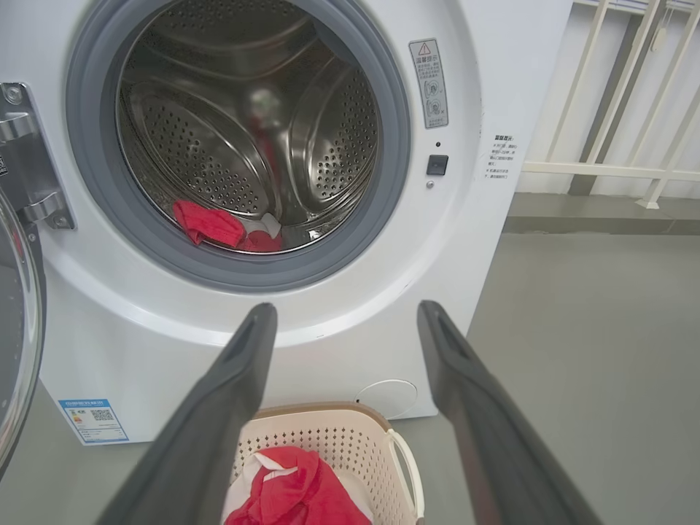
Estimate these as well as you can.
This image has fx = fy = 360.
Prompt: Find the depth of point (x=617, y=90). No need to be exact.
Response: The camera is 53 in from point (x=617, y=90).

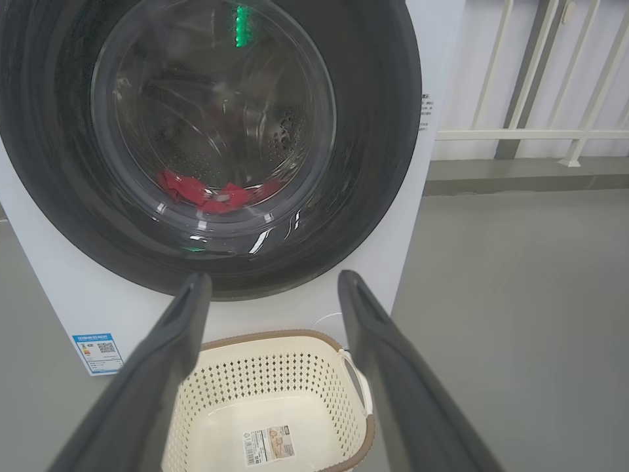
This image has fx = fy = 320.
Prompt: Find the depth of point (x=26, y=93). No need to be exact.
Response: The camera is 12 in from point (x=26, y=93).

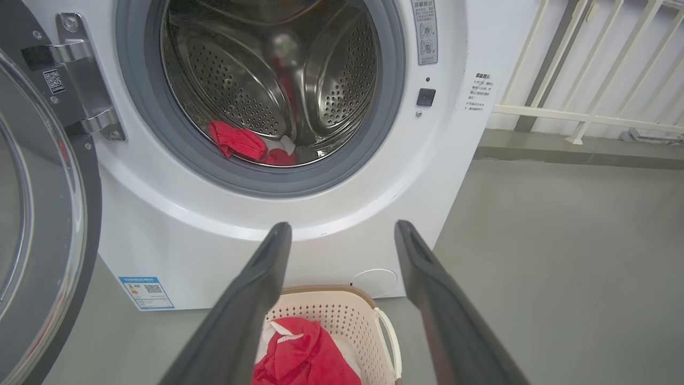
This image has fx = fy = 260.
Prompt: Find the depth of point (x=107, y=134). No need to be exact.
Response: The camera is 13 in from point (x=107, y=134).

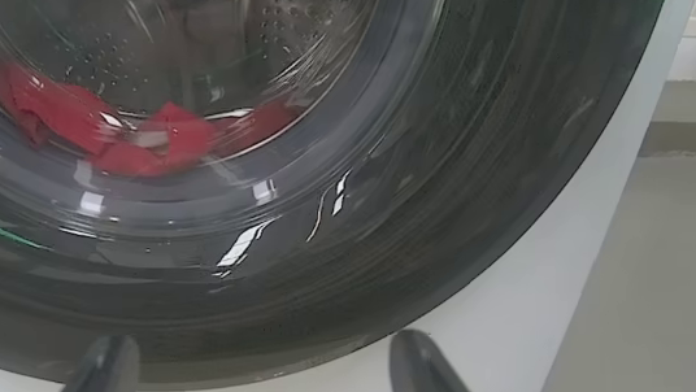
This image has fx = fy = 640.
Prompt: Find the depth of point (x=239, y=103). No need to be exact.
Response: The camera is 17 in from point (x=239, y=103).

